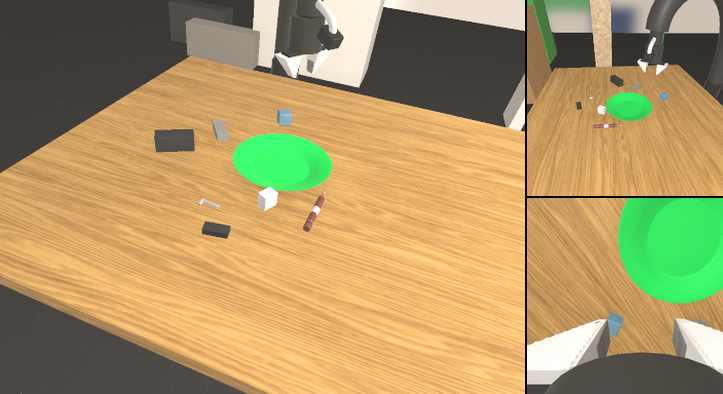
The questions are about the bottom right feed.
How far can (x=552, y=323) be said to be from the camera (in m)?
0.31

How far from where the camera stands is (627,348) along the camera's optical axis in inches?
12.47

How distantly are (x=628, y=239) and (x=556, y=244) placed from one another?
125 mm

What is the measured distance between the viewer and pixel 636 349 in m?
0.32

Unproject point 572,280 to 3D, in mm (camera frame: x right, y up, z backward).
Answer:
(-96, 28, -271)

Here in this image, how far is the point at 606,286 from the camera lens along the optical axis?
26.6cm

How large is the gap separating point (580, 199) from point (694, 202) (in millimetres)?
170

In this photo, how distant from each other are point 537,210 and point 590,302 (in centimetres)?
16.8

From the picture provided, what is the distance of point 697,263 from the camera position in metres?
0.23

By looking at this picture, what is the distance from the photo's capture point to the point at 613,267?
0.824 ft

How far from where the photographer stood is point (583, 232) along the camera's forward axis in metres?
0.23

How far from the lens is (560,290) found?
0.922 feet

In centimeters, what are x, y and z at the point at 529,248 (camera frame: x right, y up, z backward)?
(-16.2, 8.1, -25.8)

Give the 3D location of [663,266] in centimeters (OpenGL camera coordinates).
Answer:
(6.7, 5.1, -23.5)

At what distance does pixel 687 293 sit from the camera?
23.5 cm
